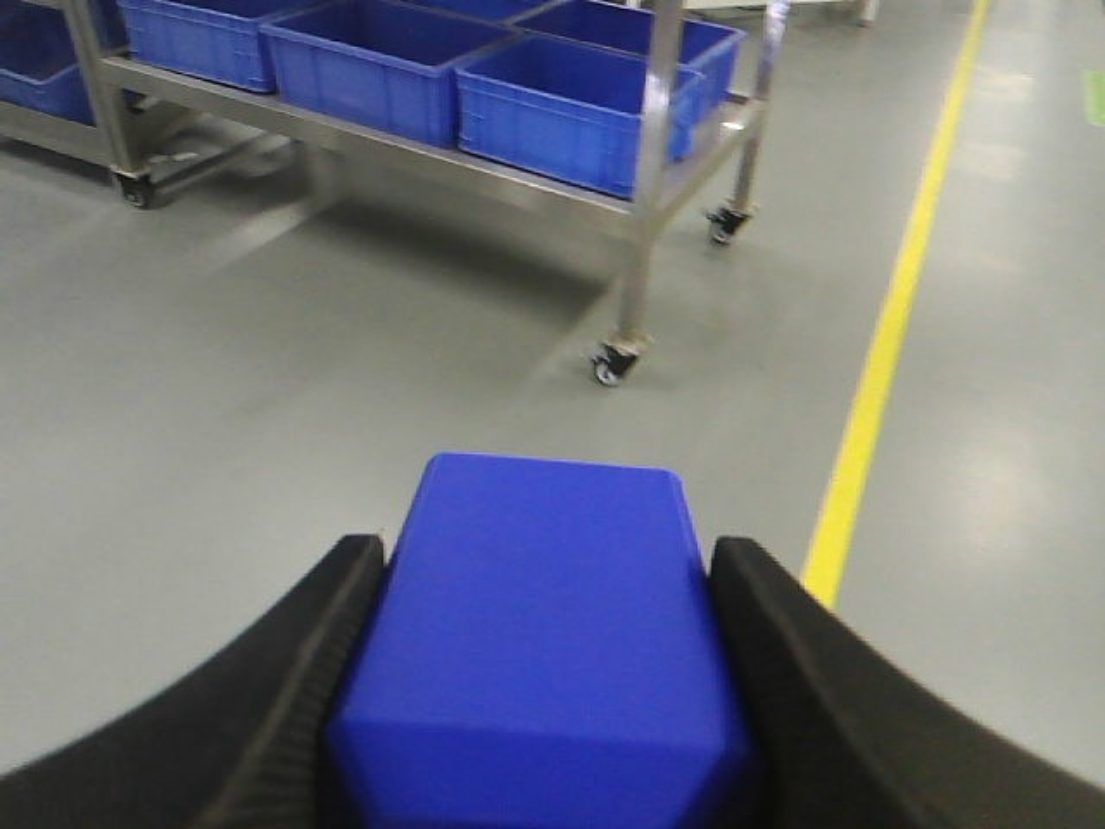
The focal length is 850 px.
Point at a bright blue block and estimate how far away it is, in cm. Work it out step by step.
Location: (539, 681)
Opposite edges: (366, 641), (719, 641)
Apparent size = 719 − 366 = 353 px
True size ≈ 4.9 cm
Distance = focal length × true size / apparent size = 850 × 4.9 / 353 = 11.8 cm
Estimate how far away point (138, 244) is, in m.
2.12
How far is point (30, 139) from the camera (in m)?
2.36
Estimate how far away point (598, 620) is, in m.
0.13
